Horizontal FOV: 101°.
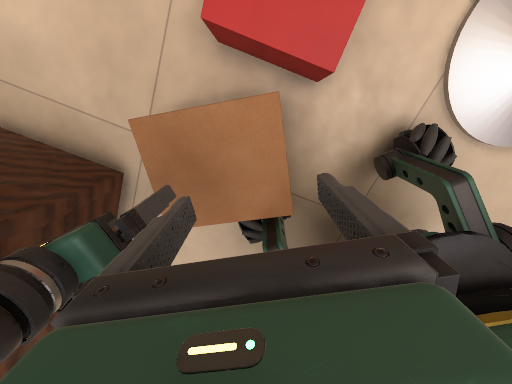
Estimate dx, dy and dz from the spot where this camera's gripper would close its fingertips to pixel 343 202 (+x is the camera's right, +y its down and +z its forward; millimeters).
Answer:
(52, 1, -63)

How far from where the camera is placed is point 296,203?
59.1 cm

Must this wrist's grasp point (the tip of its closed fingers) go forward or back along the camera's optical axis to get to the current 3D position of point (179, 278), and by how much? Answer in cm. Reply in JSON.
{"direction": "back", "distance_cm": 11.6}

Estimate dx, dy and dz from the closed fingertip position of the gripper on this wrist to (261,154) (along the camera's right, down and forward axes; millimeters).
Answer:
(11, -70, 181)

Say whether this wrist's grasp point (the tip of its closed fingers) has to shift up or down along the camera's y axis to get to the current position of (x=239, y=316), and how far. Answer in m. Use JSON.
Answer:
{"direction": "down", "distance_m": 0.026}

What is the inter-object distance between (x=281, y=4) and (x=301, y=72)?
0.134m

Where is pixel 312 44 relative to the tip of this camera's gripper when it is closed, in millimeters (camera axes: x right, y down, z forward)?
(95, -249, 162)

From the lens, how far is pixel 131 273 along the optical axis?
77 mm

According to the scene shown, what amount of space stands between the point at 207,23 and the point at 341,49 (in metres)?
0.230

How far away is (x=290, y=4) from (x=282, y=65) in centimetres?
12.1

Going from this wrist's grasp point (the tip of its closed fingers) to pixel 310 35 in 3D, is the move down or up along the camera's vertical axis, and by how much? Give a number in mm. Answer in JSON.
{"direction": "up", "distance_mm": 260}

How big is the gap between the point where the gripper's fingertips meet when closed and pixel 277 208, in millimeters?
222

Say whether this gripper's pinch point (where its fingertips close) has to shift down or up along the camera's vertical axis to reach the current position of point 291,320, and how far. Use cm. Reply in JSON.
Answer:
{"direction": "down", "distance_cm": 2.5}

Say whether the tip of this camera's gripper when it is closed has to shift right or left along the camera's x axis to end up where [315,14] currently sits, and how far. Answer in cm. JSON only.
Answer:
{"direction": "right", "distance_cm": 9.6}

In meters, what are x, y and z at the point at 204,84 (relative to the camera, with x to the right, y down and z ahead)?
(-0.121, -0.253, 0.496)

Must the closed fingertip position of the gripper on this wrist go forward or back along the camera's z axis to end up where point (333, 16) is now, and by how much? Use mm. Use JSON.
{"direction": "forward", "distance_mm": 147}

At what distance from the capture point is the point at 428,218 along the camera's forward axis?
23.05 inches

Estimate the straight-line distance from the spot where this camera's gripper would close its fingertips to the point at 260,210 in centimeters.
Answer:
22.2

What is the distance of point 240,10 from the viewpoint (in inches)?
13.25

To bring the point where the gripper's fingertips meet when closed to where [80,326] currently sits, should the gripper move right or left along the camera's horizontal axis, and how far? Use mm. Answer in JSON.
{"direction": "left", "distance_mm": 48}
